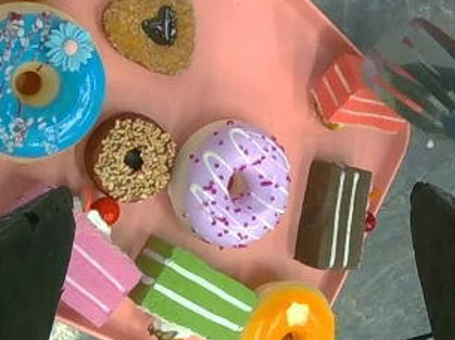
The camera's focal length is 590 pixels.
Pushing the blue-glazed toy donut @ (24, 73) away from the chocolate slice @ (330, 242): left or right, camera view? Left
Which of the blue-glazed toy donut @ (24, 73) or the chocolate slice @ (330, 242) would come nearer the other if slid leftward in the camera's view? The chocolate slice
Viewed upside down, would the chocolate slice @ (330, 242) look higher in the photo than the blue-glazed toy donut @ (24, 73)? Yes
